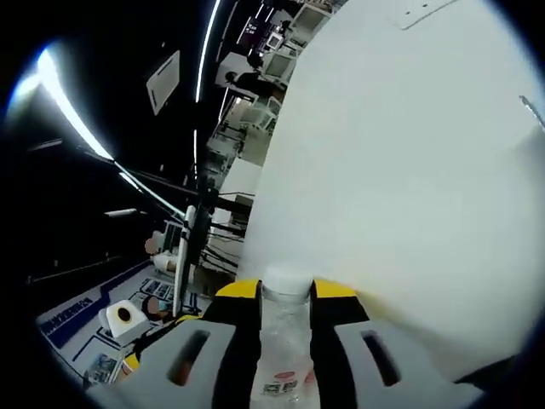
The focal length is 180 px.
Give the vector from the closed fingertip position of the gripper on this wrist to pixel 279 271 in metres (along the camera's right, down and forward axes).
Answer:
(-0.013, -0.008, -0.017)

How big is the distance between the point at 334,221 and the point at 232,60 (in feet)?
20.31

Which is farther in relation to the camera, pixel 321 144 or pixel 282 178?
pixel 282 178

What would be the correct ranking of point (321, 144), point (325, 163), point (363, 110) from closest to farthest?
1. point (363, 110)
2. point (325, 163)
3. point (321, 144)

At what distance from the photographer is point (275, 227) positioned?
0.30 meters

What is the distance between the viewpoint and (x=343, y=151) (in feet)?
0.63

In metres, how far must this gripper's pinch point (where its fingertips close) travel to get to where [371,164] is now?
0.11

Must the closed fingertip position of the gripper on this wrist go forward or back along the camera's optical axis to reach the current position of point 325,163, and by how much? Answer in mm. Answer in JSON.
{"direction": "forward", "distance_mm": 91}

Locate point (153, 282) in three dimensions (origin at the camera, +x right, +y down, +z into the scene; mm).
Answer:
(-3066, 1997, 3091)

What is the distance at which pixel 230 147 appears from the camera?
5.44 m

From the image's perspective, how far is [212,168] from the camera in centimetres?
539.6

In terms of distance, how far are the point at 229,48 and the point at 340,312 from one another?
6.36 metres

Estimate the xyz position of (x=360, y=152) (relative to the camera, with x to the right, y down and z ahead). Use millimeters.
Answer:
(78, -46, 164)

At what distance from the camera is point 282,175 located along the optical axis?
353mm

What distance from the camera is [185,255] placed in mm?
331

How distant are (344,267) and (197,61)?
17.091ft

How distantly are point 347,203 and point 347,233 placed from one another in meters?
0.03

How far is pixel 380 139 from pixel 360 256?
0.347 ft

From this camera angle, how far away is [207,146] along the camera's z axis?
5.24m

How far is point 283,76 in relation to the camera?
221.9cm

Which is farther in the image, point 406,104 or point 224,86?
point 224,86

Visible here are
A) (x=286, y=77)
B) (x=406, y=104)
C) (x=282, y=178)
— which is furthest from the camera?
(x=286, y=77)

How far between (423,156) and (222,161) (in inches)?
231.23

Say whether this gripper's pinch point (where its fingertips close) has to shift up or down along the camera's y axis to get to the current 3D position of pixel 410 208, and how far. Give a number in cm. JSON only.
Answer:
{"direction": "up", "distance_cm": 4.9}

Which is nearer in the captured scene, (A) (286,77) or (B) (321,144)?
(B) (321,144)

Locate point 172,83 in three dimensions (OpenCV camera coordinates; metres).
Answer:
(-2.144, -2.228, 2.462)

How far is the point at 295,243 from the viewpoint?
227mm
